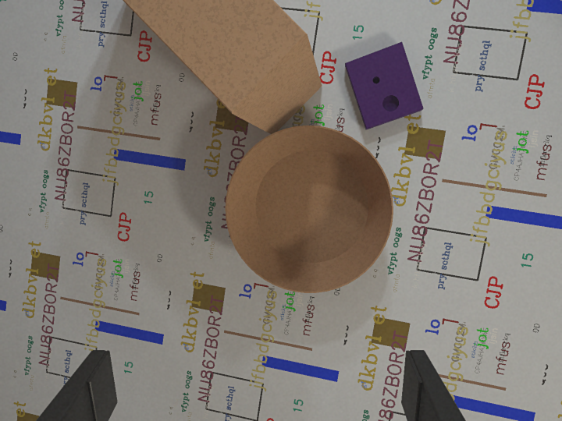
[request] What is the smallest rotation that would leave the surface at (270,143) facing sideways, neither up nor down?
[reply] 22°.
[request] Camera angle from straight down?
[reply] 10°.
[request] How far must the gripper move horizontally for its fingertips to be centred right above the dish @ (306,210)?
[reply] 3.3 cm.
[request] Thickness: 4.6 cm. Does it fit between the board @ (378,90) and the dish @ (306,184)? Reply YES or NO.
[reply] NO.
